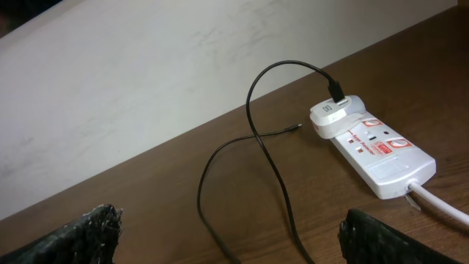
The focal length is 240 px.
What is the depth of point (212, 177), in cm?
42.5
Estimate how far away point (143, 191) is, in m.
0.491
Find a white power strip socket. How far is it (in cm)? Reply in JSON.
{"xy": [386, 158], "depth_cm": 26.3}
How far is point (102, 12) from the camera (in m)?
0.505
